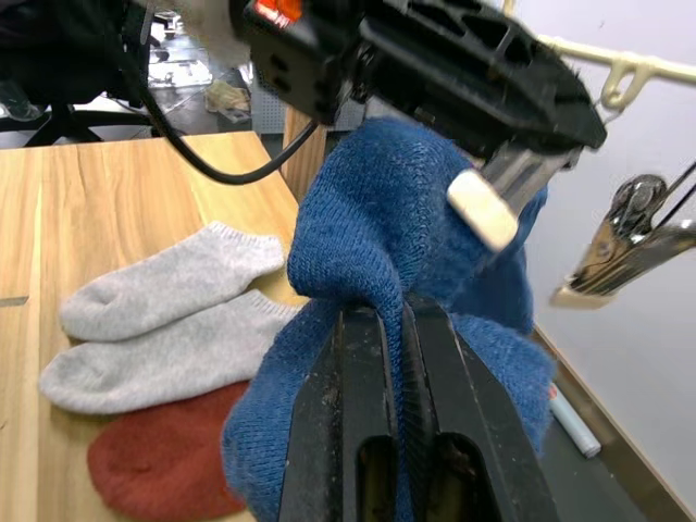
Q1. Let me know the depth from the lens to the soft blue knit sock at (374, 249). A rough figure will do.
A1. Roughly 98mm.

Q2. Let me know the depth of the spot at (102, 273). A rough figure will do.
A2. Roughly 352mm.

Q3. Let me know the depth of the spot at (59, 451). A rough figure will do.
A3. Roughly 249mm.

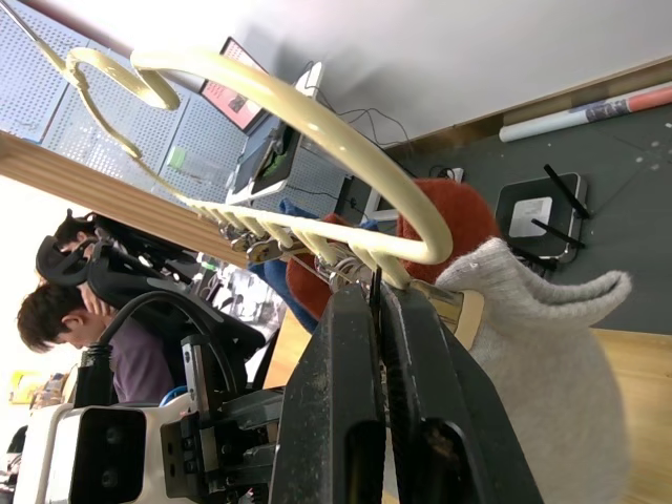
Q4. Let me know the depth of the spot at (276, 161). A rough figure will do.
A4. Roughly 1181mm.

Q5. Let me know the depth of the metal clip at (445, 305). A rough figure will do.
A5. Roughly 110mm.

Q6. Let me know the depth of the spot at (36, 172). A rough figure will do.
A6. Roughly 459mm.

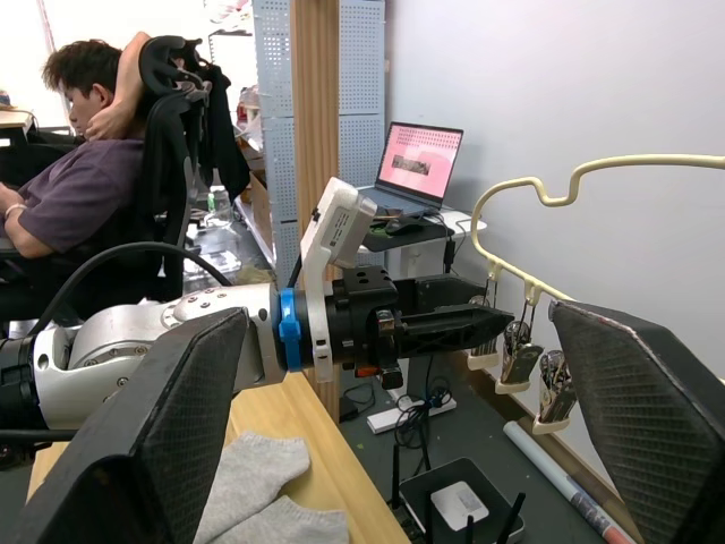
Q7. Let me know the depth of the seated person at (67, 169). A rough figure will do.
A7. Roughly 1130mm.

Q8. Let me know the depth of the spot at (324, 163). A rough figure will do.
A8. Roughly 475mm.

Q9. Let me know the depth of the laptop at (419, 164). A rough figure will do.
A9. Roughly 1478mm.

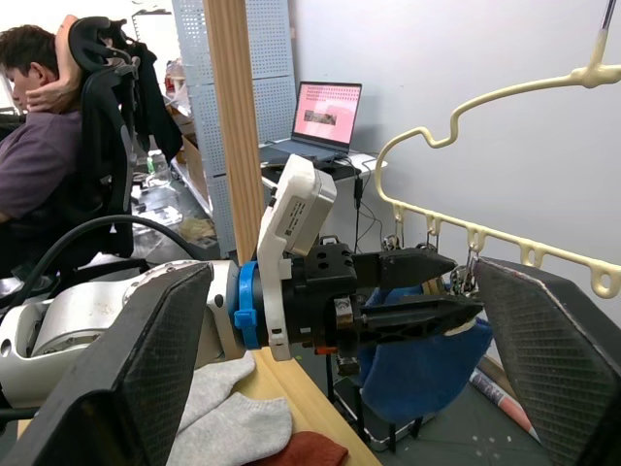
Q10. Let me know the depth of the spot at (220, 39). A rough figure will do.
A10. Roughly 436mm.

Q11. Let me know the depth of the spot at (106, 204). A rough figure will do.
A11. Roughly 1370mm.

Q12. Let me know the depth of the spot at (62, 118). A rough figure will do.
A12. Roughly 1121mm.

